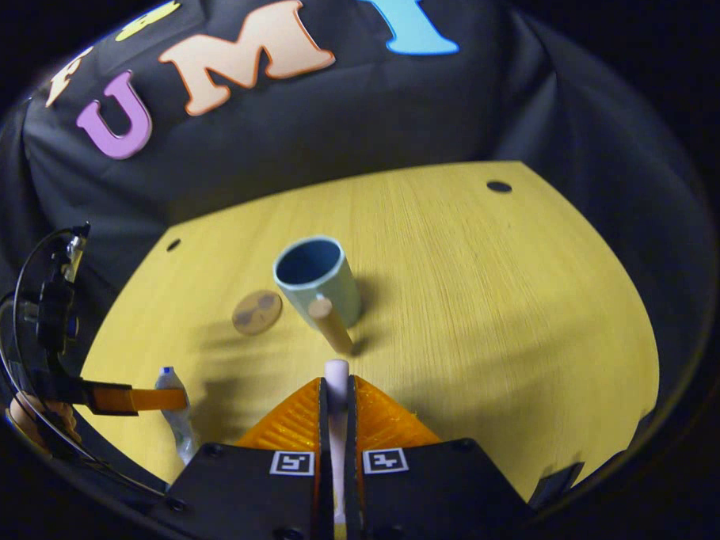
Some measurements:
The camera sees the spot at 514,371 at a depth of 20 cm.
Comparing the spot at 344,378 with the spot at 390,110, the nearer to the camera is the spot at 344,378.
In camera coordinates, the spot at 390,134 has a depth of 51 cm.
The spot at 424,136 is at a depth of 51 cm.
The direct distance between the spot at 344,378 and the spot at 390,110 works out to 58 cm.
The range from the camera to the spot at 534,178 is 44 cm.
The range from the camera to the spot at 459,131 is 49 cm.
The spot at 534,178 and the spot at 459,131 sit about 21 cm from each other.
